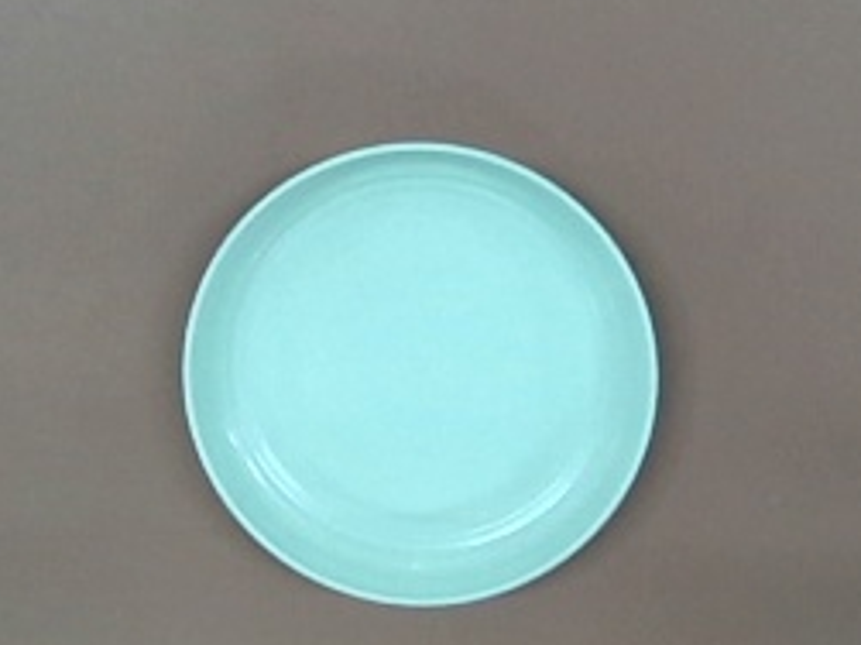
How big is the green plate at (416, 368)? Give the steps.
True span ≈ 20.0 cm
Edge pixels: (183, 373), (660, 373)
Apparent span = 660 - 183 = 477 px
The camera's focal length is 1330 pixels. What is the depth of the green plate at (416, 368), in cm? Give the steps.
Distance from the camera = focal length × true span / apparent span = 1330 × 20.0 / 477 = 55.8 cm
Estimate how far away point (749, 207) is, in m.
0.562
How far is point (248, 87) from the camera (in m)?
0.560
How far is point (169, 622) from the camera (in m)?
0.603
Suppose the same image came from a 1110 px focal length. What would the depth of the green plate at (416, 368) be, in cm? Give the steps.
Distance from the camera = focal length × true span / apparent span = 1110 × 20.0 / 477 = 46.5 cm
